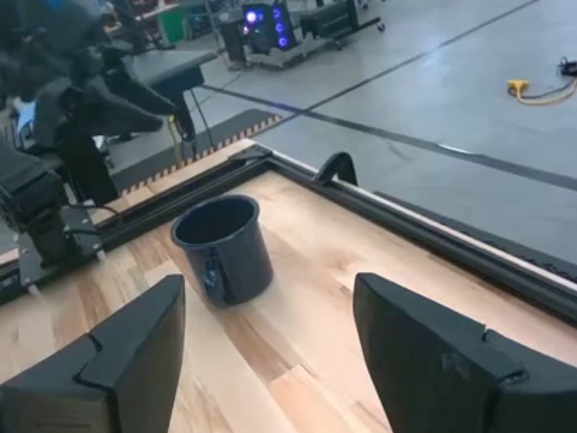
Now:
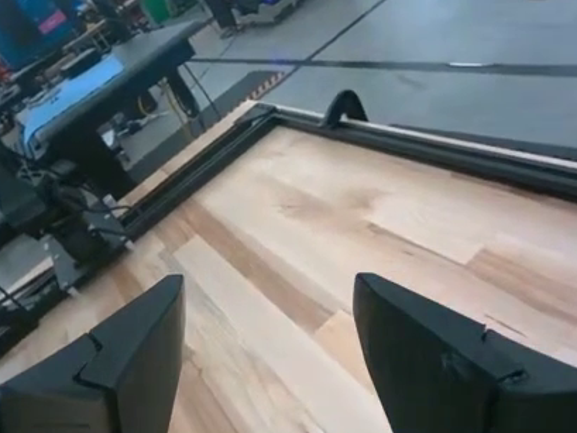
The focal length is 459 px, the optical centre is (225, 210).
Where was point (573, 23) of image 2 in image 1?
[555, 133]
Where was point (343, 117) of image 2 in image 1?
[335, 177]
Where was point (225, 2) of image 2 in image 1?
[239, 37]
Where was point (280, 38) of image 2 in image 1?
[284, 84]
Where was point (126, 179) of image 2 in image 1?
[109, 187]
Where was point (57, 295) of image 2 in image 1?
[16, 290]
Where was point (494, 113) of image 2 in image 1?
[471, 200]
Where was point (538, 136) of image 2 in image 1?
[507, 230]
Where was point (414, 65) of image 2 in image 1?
[405, 138]
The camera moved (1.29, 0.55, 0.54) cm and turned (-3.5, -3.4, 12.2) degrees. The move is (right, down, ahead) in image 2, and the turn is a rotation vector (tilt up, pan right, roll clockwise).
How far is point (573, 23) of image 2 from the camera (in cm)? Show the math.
Match in image 1: (555, 133)
Lens distortion: small
Without the rotation = (555, 133) rotated by (3.5, 3.4, -12.2) degrees = (576, 24)
Disparity in x = 576 − 573 = 3 px, too small to triangulate
Depth by eye ≈ 210.2 cm
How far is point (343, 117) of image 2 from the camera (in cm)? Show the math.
Match in image 1: (335, 177)
Lens distortion: small
Without the rotation = (335, 177) rotated by (3.5, 3.4, -12.2) degrees = (352, 122)
Disparity in x = 352 − 343 = 9 px, too small to triangulate
Depth by eye ≈ 63.7 cm
